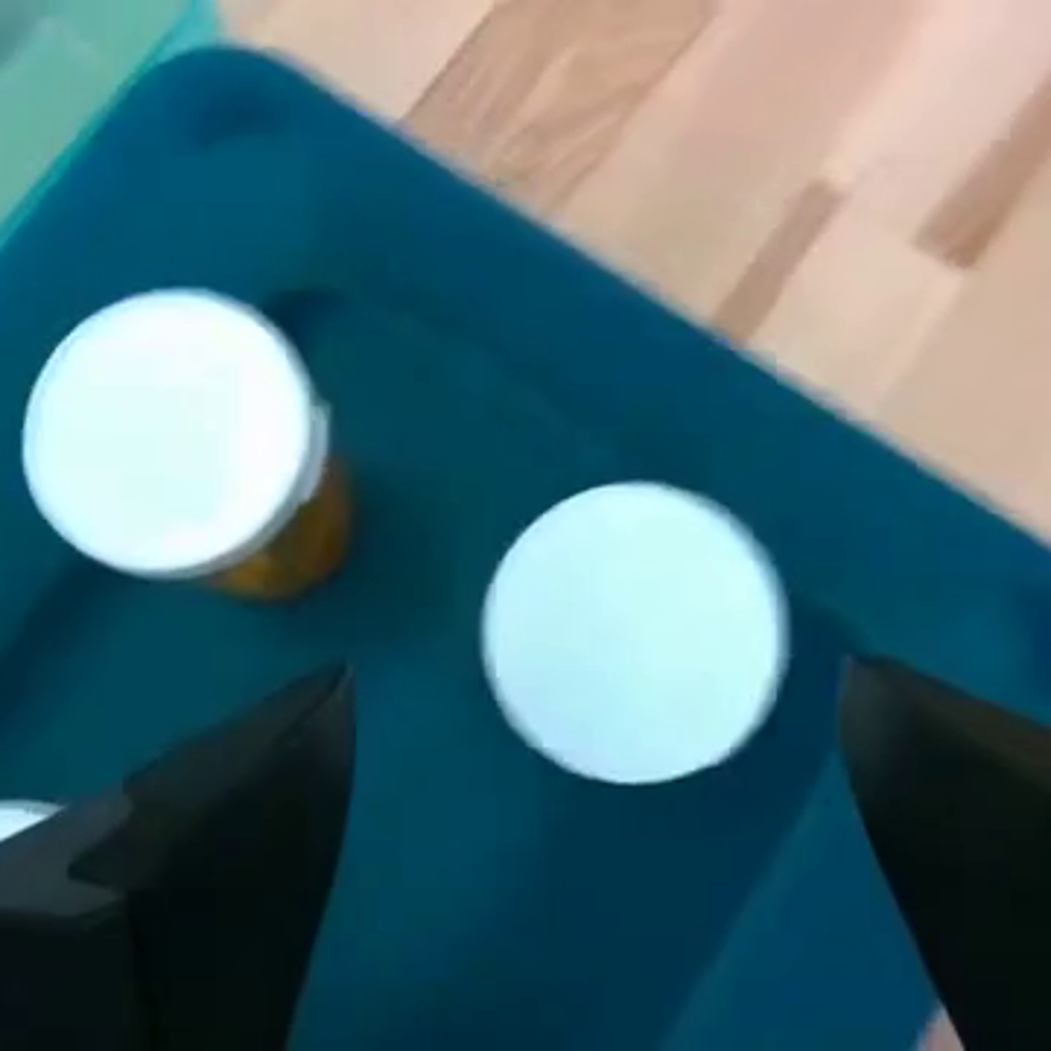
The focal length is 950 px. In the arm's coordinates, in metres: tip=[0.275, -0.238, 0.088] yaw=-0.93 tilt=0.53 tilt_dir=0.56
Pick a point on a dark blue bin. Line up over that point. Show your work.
Dark blue bin: pixel (436, 380)
Where the gripper would land: (559, 701)
Error right in the image ≈ -0.022 m
Error up in the image ≈ 0.075 m
Image right, in the arm's axes = (cos(yaw), sin(yaw)) = (cos(-0.93), sin(-0.93)) = (0.598, -0.802)
Image up, in the arm's axes = (-sin(yaw), cos(yaw)) = (0.802, 0.598)
Move = error right × image right + error up × image up = -0.022 × (0.598, -0.802) + 0.075 × (0.802, 0.598) = (0.047, 0.062) m
Target = tip + move = (0.275, -0.238) + (0.047, 0.062) = (0.322, -0.176) m
Length of the move = √(0.047² + 0.062²) = 0.078 m
Lined up to begin with (within 0.02 m)? 0.078 ≥ 0.02, so no
